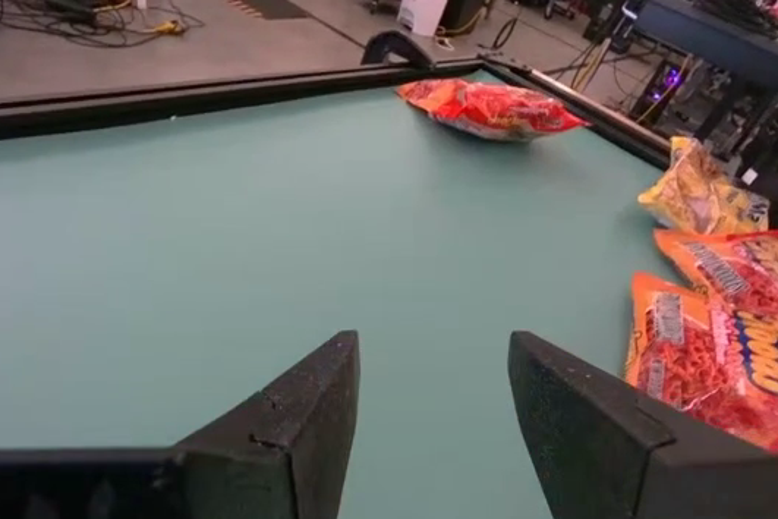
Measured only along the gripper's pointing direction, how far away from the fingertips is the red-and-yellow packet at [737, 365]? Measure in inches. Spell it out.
Four inches.
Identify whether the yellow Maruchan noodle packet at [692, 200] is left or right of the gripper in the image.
Right.
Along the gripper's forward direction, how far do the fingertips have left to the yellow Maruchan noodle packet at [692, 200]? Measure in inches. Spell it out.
Thirteen inches.
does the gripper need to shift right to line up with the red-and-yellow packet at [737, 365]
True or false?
True.
